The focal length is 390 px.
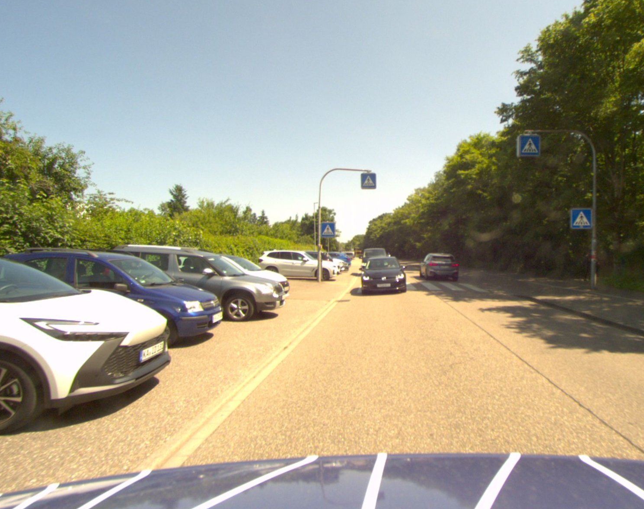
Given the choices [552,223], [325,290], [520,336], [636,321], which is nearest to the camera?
[520,336]

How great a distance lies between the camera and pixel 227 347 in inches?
298

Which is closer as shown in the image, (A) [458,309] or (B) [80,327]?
(B) [80,327]

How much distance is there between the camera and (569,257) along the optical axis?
2313 centimetres

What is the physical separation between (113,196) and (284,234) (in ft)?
83.3

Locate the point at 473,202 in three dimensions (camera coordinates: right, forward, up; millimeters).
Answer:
(13686, 33191, 4613)

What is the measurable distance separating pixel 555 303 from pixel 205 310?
10584mm

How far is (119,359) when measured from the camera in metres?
4.16

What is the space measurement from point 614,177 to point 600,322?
11.1 m

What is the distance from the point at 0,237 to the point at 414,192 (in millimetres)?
62887

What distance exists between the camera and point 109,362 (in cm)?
408

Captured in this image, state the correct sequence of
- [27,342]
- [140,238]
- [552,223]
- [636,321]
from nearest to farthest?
[27,342]
[636,321]
[140,238]
[552,223]

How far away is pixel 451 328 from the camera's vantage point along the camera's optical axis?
8398 mm

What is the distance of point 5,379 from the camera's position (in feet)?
11.9

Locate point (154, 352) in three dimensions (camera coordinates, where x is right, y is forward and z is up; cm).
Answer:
(-181, 477, -110)

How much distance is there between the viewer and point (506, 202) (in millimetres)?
28179

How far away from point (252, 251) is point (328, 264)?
638 centimetres

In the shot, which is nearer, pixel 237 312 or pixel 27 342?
pixel 27 342

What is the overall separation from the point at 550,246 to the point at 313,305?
54.8 ft

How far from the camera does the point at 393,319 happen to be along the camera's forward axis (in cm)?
1014

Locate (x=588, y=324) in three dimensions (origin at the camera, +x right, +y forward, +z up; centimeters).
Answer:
(658, 874, -173)

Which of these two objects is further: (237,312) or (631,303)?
(631,303)

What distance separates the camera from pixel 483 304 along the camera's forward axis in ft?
41.7
